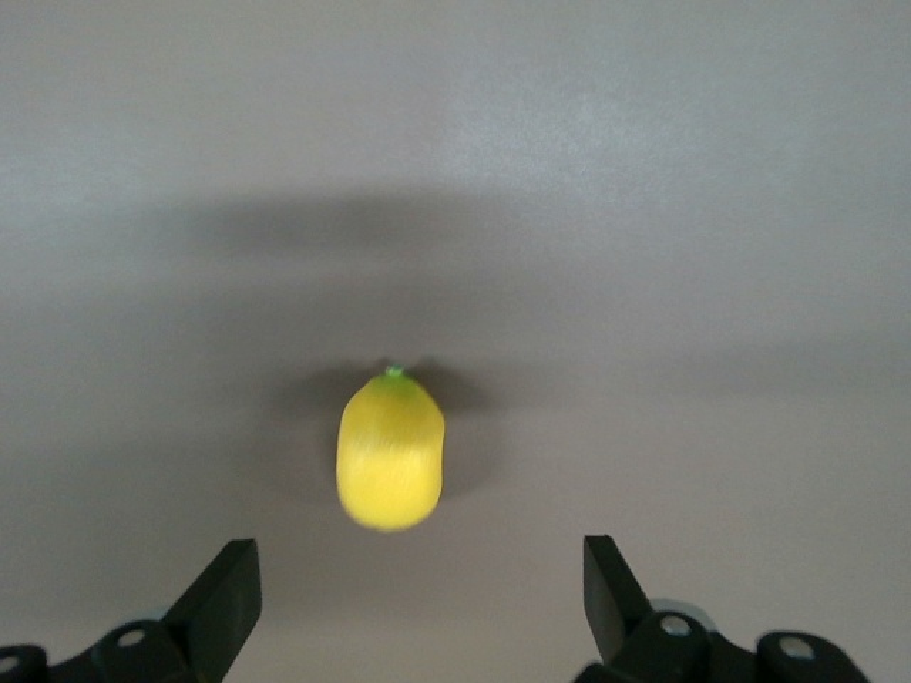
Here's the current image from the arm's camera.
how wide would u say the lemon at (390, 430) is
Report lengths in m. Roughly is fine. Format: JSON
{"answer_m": 0.05}
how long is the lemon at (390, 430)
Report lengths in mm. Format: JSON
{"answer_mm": 90}
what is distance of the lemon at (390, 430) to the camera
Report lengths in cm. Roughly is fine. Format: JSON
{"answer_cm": 28}
